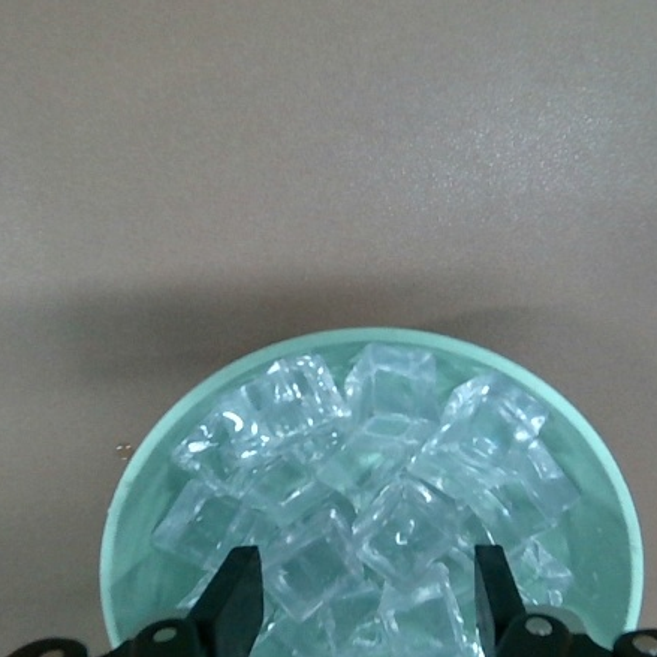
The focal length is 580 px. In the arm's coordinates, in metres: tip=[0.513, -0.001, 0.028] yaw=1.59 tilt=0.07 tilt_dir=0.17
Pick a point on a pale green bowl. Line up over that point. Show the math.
Pale green bowl: at (132, 509)
Spot straight below the gripper: (366, 567)
Gap right in the image ≈ -0.056 m
Gap up in the image ≈ 0.027 m
Image right, in the arm's axes = (cos(yaw), sin(yaw)) = (cos(1.59), sin(1.59)) = (-0.019, 1.000)
Image up, in the arm's axes = (-sin(yaw), cos(yaw)) = (-1.000, -0.019)
Move = gap right · image right + gap up · image up = -0.056 · (-0.019, 1.000) + 0.027 · (-1.000, -0.019) = (-0.026, -0.057) m
Goal = tip + move = (0.513, -0.001) + (-0.026, -0.057) = (0.487, -0.058) m
Length of the move = √((-0.026)² + (-0.057)²) = 0.063 m
Lined up before moving (within 0.02 m)? 0.063 ≥ 0.02, so no
